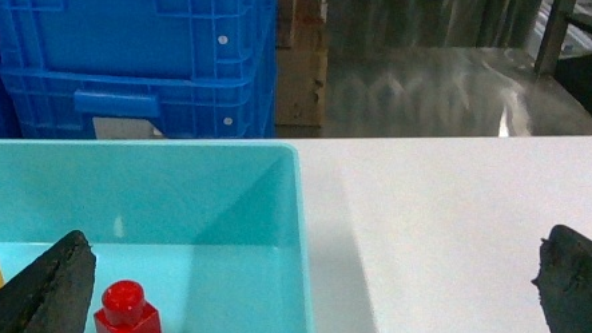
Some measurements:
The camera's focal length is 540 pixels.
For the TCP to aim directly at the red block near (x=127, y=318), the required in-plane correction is 0.097 m to the left and 0.206 m down.
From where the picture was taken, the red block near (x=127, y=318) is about 0.336 m away.
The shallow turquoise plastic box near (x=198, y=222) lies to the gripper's left.
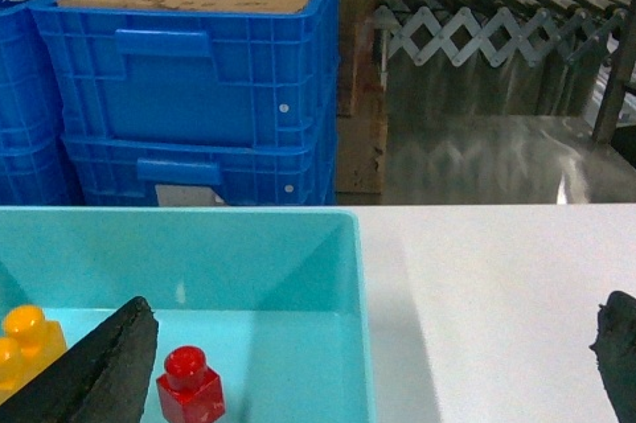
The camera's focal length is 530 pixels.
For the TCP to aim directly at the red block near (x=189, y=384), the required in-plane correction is 0.097 m to the left and 0.206 m down.
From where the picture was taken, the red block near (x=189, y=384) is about 0.335 m away.
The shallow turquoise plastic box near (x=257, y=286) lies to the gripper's left.
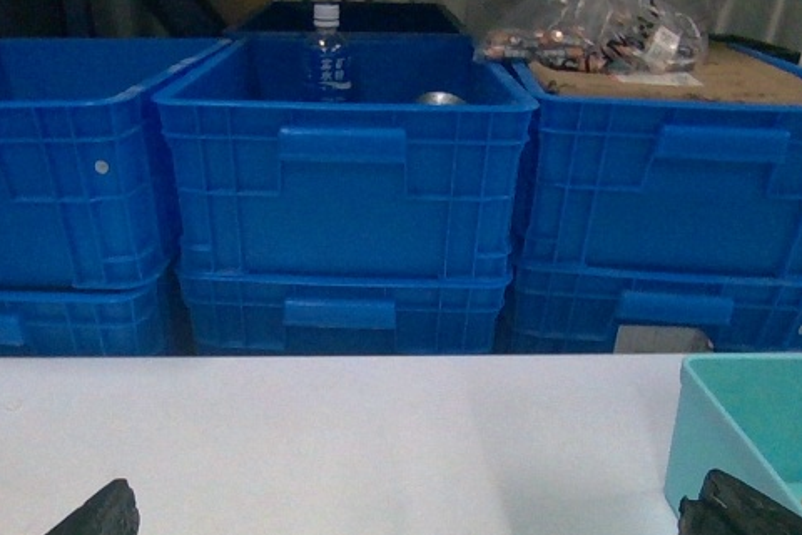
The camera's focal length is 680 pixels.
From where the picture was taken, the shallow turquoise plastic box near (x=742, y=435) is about 0.349 m away.
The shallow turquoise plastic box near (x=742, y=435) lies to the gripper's right.
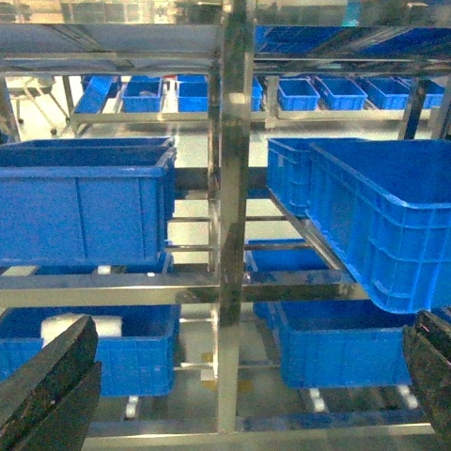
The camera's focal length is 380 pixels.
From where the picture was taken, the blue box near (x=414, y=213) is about 0.475 m away.
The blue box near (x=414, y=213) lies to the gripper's right.
